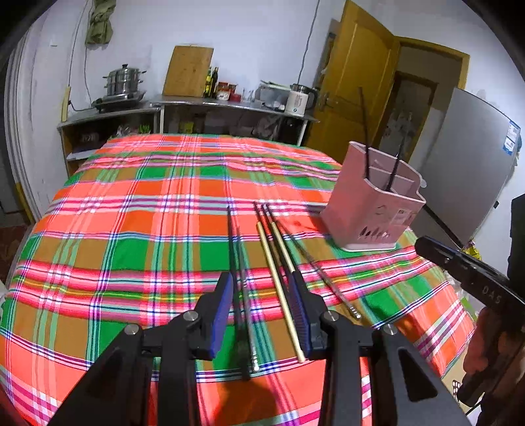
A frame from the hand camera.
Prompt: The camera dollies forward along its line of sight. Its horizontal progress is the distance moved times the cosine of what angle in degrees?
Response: 37

